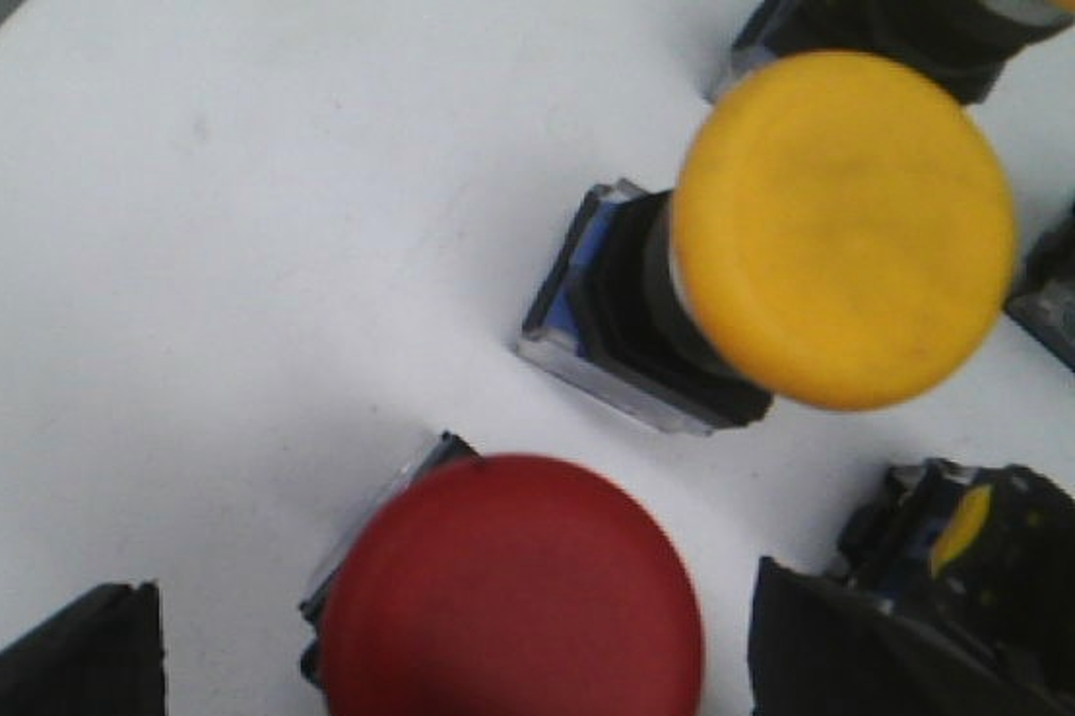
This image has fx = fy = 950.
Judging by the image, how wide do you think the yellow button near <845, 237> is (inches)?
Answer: 1.5 inches
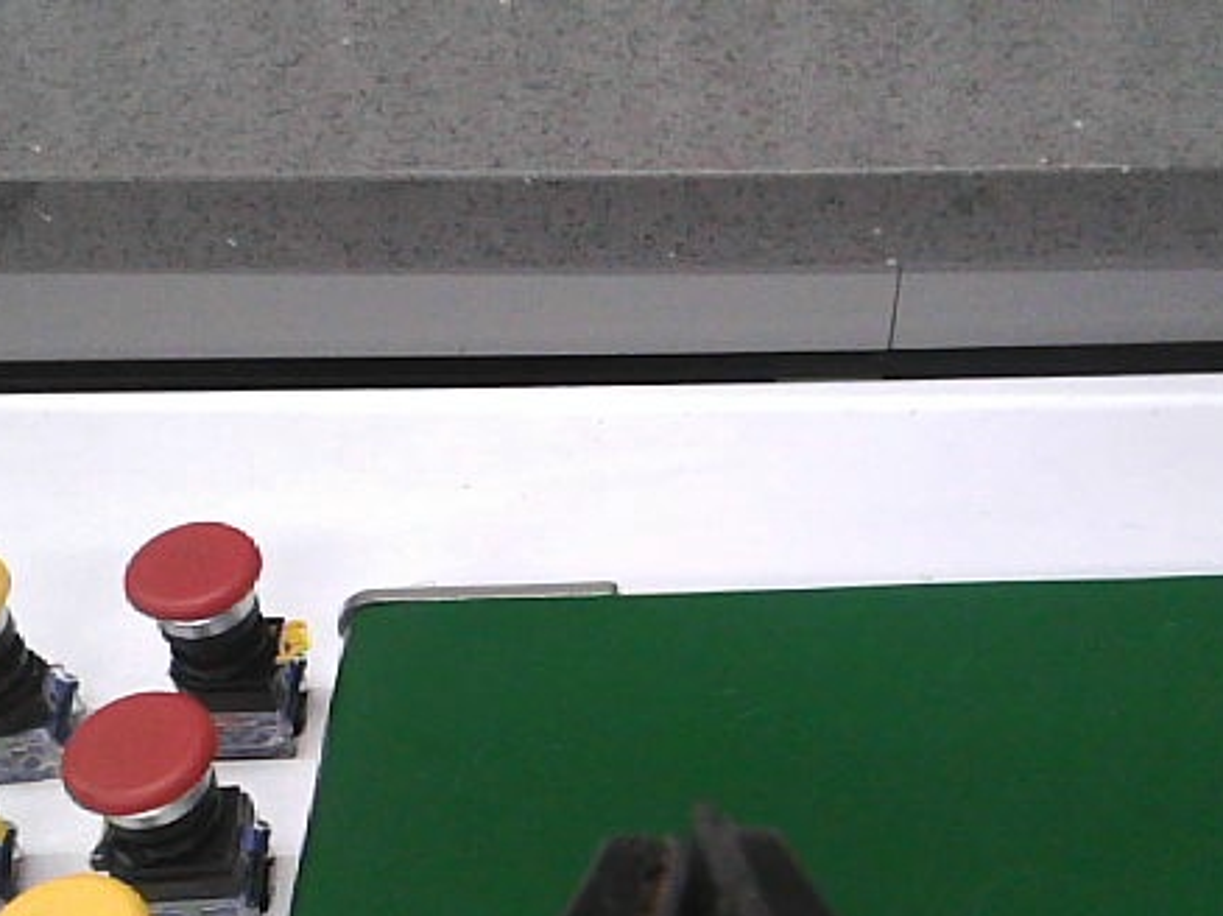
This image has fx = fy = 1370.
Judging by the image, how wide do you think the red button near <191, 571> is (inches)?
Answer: 1.4 inches
